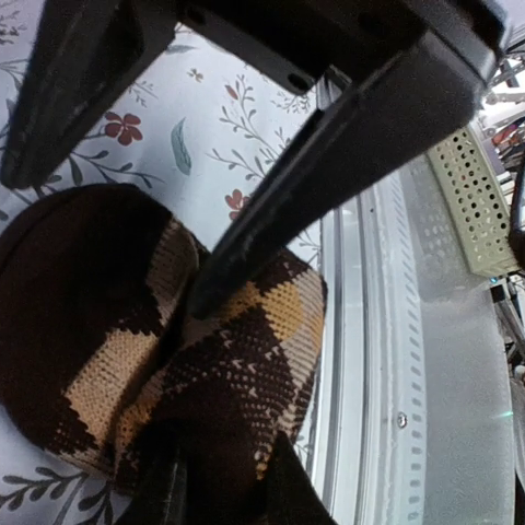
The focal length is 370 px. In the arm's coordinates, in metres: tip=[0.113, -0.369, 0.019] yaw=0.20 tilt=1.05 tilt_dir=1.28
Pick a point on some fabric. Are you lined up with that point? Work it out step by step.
Fabric: pixel (196, 133)
Spot straight below the gripper: (181, 441)
Offset right in the image: about 0.003 m
Offset up in the image: about 0.130 m
Image right, in the arm's axes = (cos(yaw), sin(yaw)) = (cos(0.20), sin(0.20)) = (0.980, 0.199)
Image up, in the arm's axes = (-sin(yaw), cos(yaw)) = (-0.199, 0.980)
Move = offset right * image right + offset up * image up = 0.003 * (0.980, 0.199) + 0.130 * (-0.199, 0.980) = (-0.023, 0.128) m
Target = tip + move = (0.113, -0.369) + (-0.023, 0.128) = (0.090, -0.241) m
Length of the move = sqrt((-0.023)^2 + 0.128^2) = 0.130 m
Lined up (within 0.02 m)? 0.130 >= 0.02, so no
